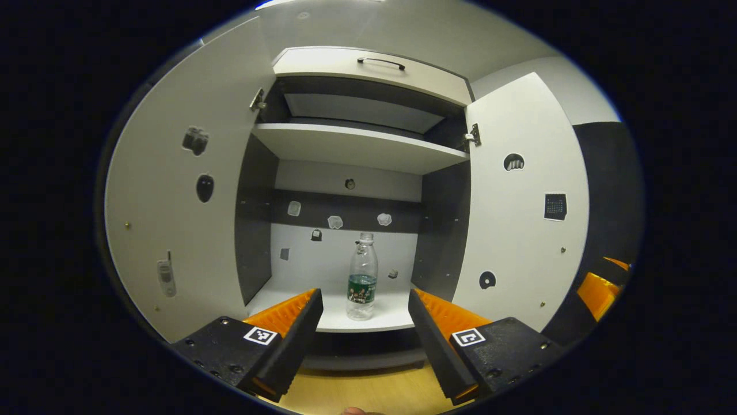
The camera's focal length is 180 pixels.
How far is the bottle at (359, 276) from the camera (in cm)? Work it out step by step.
Physical span ~ 5.6 cm
Edges: (349, 275), (377, 278)
Apparent span = sqrt((377 - 349)**2 + (278 - 275)**2) = 28 px
Depth = focal length * physical span / apparent span = 180 * 5.6 / 28 = 36.0 cm
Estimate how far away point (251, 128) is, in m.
0.255
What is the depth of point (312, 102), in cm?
42.4
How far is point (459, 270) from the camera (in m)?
0.356
